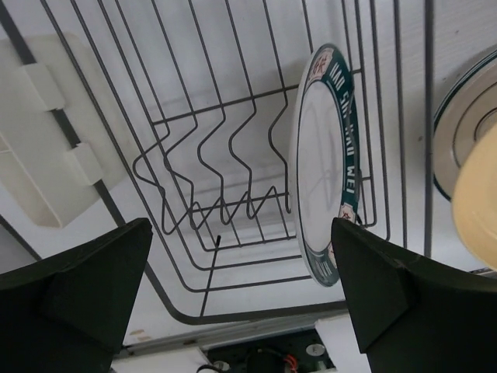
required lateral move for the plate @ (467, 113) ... right
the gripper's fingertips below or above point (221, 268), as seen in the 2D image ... above
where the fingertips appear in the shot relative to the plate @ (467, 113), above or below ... below
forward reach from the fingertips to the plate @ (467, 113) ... 0.170 meters
